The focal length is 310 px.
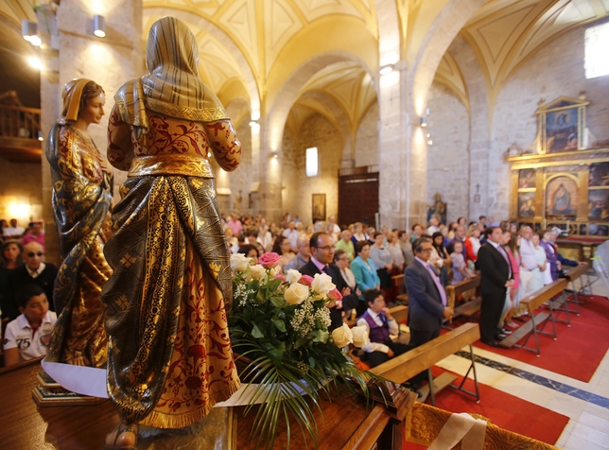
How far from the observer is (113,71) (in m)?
3.41

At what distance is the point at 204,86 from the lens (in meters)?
1.35

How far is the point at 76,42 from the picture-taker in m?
3.22

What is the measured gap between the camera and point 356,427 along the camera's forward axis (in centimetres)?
135

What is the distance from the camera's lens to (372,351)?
136 inches

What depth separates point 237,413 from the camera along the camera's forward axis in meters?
1.46

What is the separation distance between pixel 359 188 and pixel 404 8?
1010cm

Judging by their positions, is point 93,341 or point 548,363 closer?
point 93,341

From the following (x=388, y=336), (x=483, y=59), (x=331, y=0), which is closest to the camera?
(x=388, y=336)

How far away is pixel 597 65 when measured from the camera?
10539mm

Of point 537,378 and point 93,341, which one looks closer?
point 93,341

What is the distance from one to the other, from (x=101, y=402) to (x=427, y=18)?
32.4 ft

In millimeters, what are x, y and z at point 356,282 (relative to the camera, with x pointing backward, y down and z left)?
(-4887, 916, -840)

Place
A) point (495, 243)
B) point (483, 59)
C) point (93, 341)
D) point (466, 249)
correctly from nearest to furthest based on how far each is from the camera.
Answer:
point (93, 341) < point (495, 243) < point (466, 249) < point (483, 59)

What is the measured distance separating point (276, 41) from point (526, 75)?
985 centimetres

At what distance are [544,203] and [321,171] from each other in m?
12.0

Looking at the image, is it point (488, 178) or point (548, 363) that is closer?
point (548, 363)

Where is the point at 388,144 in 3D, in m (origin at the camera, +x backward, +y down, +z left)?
(-8.42, -2.23, -2.31)

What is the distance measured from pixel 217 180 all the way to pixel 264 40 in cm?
771

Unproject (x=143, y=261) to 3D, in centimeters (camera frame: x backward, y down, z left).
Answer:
(-118, 14, 62)

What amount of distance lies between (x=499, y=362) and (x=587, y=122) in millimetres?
10983

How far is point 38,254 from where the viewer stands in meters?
3.09

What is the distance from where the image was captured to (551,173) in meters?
11.4
